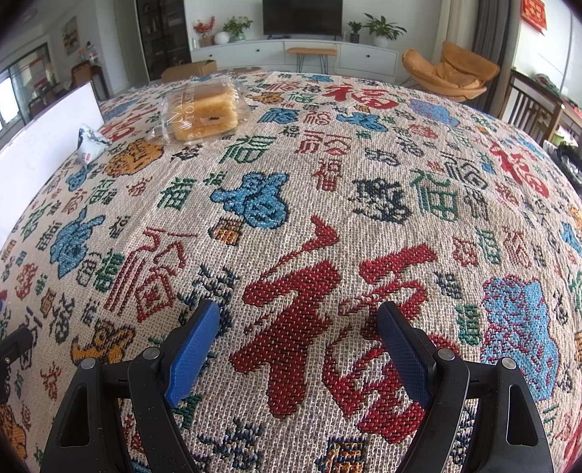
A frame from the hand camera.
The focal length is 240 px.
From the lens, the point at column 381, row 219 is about 154mm away.
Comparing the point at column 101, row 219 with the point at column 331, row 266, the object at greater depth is the point at column 101, row 219.
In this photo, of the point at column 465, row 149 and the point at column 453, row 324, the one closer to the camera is the point at column 453, row 324.
